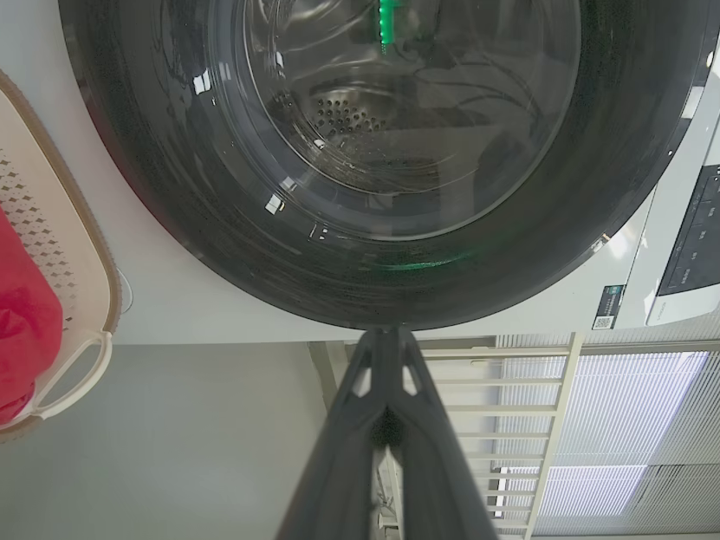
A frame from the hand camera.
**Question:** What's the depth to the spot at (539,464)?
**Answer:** 2.29 m

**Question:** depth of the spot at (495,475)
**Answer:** 2.38 m

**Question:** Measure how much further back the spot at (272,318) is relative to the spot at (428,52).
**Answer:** 0.14 m

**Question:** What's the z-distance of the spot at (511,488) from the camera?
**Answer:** 2.44 m

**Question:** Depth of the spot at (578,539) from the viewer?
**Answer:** 2.86 m

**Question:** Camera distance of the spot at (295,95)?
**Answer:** 0.43 m

